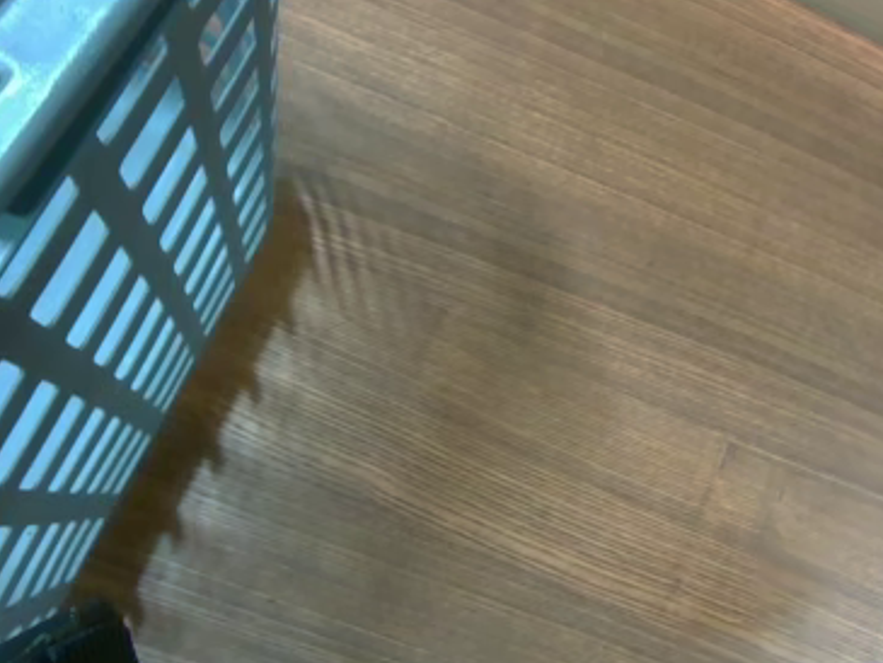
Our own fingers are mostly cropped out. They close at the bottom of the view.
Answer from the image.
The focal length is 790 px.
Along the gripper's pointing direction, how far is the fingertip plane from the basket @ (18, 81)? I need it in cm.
4.3
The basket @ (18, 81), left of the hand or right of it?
left
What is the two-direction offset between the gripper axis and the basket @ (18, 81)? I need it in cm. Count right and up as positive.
-7.0, 6.0
